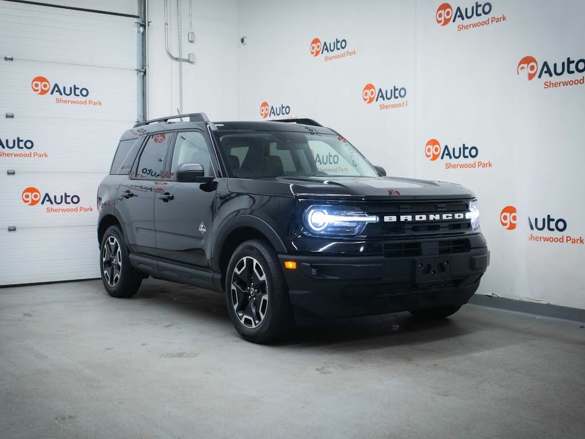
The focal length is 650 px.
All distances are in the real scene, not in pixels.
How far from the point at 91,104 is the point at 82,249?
2.12 metres

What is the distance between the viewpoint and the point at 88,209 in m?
9.51

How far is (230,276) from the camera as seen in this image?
5445 mm

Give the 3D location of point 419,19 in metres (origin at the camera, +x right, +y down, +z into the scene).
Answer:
(1.54, -2.42, 7.86)

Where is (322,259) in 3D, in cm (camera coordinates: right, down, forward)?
(22, 29, 475)

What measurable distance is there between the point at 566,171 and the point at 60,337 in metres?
4.99

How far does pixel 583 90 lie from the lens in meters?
6.19

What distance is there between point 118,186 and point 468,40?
429 centimetres

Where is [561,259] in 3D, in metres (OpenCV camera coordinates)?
(2.67, 0.39, 6.42)

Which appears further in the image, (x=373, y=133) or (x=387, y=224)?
(x=373, y=133)

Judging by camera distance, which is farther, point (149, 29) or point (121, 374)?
point (149, 29)

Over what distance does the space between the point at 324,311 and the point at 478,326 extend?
194 cm

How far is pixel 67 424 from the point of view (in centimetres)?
351

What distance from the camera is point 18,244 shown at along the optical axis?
353 inches

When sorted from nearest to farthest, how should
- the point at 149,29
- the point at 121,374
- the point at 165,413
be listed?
1. the point at 165,413
2. the point at 121,374
3. the point at 149,29

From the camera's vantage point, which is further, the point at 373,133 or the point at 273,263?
the point at 373,133

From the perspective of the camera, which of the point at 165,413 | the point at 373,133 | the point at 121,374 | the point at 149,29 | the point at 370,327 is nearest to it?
the point at 165,413

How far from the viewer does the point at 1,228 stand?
8.86 meters

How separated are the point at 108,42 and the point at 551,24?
626cm

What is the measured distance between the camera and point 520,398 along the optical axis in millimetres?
3961

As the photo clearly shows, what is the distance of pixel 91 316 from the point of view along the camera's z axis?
657 cm

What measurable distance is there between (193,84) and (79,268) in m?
3.58

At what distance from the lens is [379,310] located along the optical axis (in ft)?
16.3
